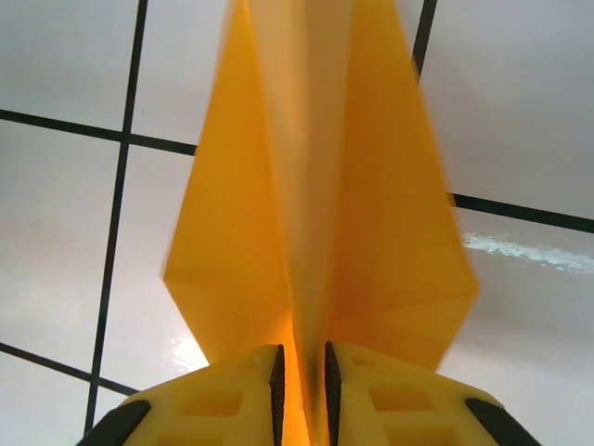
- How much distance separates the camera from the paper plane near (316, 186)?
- About 0.115m from the camera.
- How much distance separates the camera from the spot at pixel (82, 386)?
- About 0.154m from the camera.
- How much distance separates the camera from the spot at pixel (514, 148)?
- About 0.110m from the camera.
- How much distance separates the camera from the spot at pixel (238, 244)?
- About 0.127m from the camera.
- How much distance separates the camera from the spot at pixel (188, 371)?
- About 0.142m from the camera.
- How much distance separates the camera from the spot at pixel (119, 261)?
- About 0.144m from the camera.
